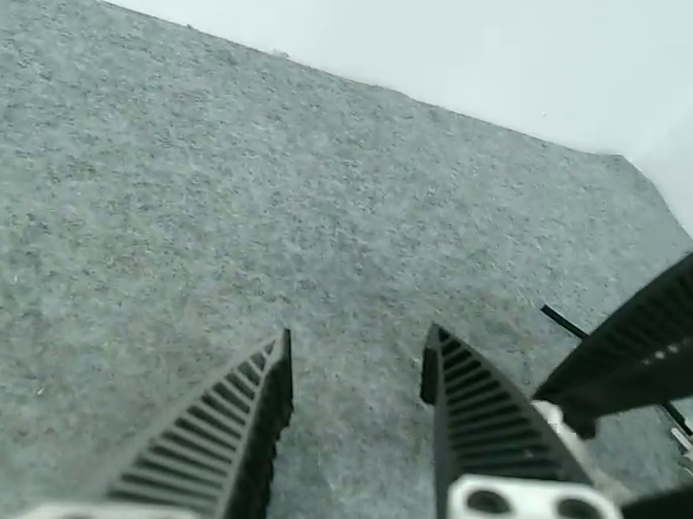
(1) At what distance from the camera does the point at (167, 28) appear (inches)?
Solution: Somewhere near 12.0 in.
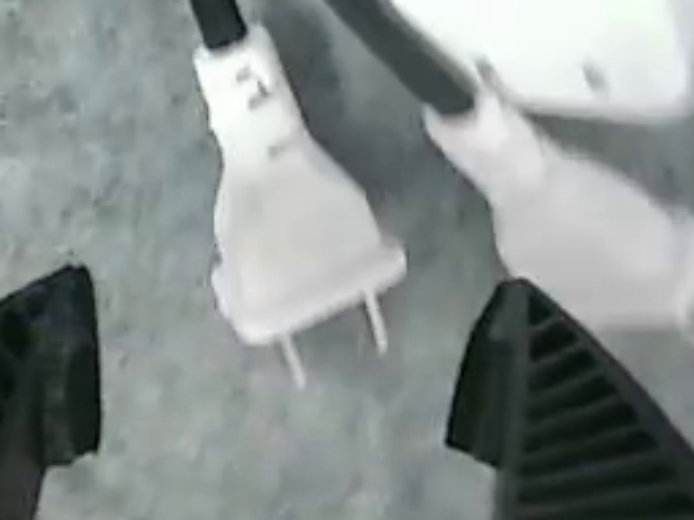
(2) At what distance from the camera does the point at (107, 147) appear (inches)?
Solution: Somewhere near 6.4 in.
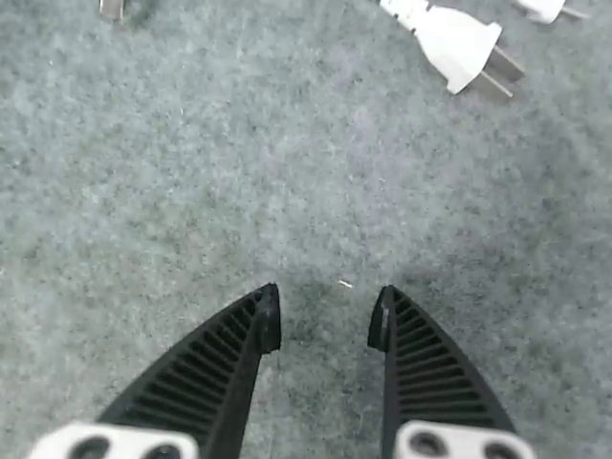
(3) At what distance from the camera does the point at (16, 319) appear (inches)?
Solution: Somewhere near 5.7 in.
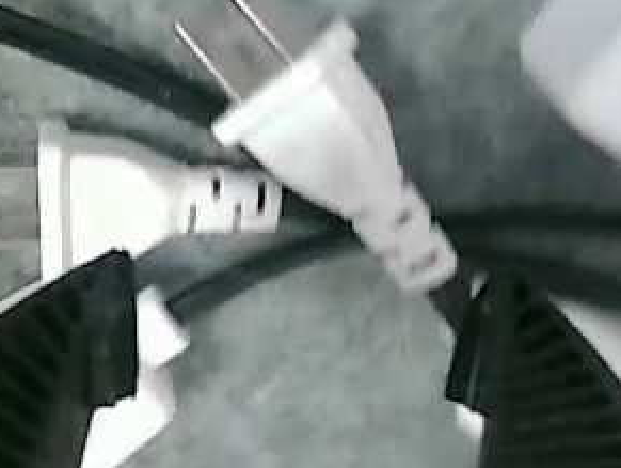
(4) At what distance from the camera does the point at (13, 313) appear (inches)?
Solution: Somewhere near 4.3 in.
